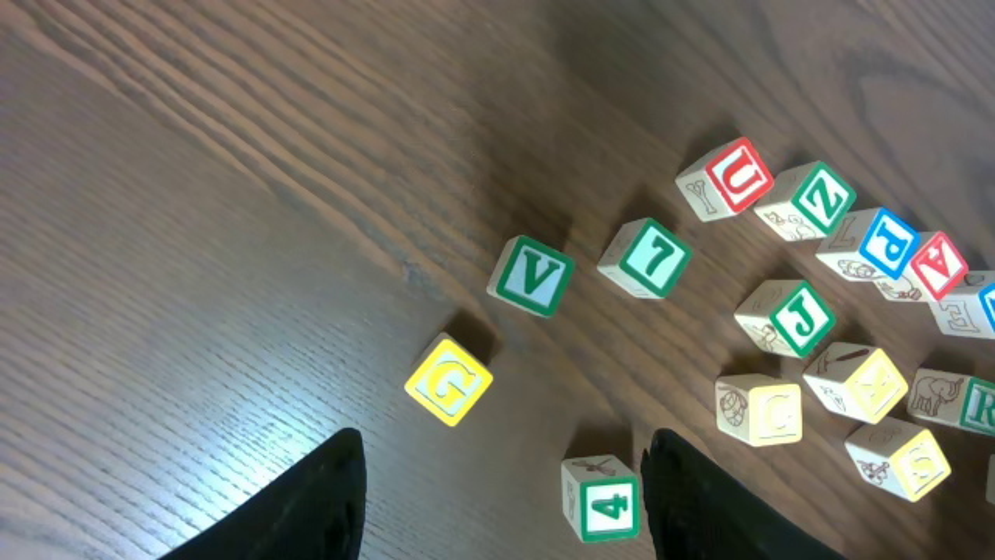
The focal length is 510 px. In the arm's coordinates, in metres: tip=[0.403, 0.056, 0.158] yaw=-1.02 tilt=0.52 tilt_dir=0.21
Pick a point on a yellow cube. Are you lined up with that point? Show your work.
Yellow cube: at (451, 380)
Going straight down, the gripper lands at: (441, 364)
Offset right in the picture ≈ 0.005 m
Offset up in the picture ≈ -0.008 m
Picture right, in the arm's axes = (cos(yaw), sin(yaw)) = (cos(-1.02), sin(-1.02)) = (0.523, -0.852)
Picture up, in the arm's axes = (-sin(yaw), cos(yaw)) = (0.852, 0.523)
Move = offset right * picture right + offset up * picture up = 0.005 * (0.523, -0.852) + (-0.008) * (0.852, 0.523) = (-0.004, -0.008) m
Goal = tip + move = (0.403, 0.056) + (-0.004, -0.008) = (0.399, 0.048) m
Length of the move = sqrt((-0.004)^2 + (-0.008)^2) = 0.009 m
Lined up (within 0.02 m)? 0.009 < 0.02, so yes
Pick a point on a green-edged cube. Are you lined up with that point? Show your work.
Green-edged cube: at (647, 257)
Going straight down, the gripper lands at: (441, 364)
Offset right in the picture ≈ 0.099 m
Offset up in the picture ≈ 0.051 m
Picture right, in the arm's axes = (cos(yaw), sin(yaw)) = (cos(-1.02), sin(-1.02)) = (0.523, -0.852)
Picture up, in the arm's axes = (-sin(yaw), cos(yaw)) = (0.852, 0.523)
Move = offset right * picture right + offset up * picture up = 0.099 * (0.523, -0.852) + 0.051 * (0.852, 0.523) = (0.095, -0.058) m
Goal = tip + move = (0.403, 0.056) + (0.095, -0.058) = (0.498, -0.002) m
Length of the move = sqrt(0.095^2 + (-0.058)^2) = 0.111 m
Lined up (within 0.02 m)? 0.111 >= 0.02, so no
